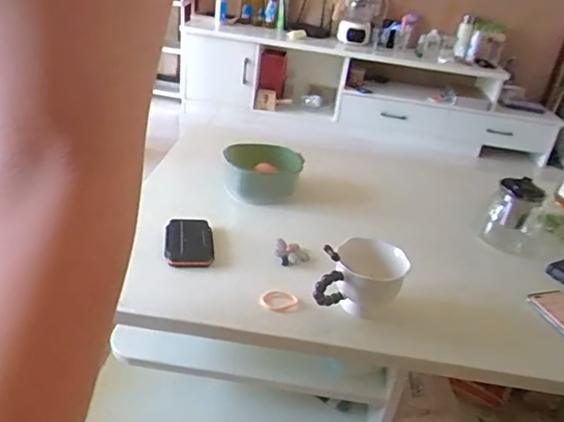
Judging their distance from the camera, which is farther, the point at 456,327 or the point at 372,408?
the point at 372,408

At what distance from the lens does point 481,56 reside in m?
2.372

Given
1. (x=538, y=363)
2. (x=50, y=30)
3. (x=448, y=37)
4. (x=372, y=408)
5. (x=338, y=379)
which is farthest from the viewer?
(x=448, y=37)

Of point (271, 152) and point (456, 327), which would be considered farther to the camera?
point (271, 152)

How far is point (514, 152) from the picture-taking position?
8.069ft

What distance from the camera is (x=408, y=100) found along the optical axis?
8.365 ft

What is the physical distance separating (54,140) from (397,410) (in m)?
0.848

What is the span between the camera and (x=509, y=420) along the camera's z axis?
2.963 ft

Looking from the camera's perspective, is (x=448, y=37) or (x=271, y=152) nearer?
(x=271, y=152)

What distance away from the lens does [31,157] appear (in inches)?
8.07

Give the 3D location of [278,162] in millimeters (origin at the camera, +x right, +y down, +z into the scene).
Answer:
(-8, -102, 1051)

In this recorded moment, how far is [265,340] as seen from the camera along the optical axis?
26.83 inches

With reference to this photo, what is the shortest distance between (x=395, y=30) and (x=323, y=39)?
0.357 m

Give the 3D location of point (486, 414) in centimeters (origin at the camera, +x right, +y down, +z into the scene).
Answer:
(37.9, 37.9, 92.1)

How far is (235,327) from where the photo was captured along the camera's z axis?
2.243 feet

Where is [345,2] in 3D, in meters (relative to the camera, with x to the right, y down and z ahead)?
(0.311, -1.032, 2.449)

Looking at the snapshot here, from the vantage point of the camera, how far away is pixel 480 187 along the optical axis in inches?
45.41

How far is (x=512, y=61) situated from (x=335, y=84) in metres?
0.808

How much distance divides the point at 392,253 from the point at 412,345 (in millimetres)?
132

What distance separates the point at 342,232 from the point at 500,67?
187.2cm

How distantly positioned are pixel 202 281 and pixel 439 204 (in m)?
0.575

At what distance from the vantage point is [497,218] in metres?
1.000

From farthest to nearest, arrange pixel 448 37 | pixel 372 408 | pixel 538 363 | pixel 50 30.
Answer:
pixel 448 37 > pixel 372 408 > pixel 538 363 > pixel 50 30
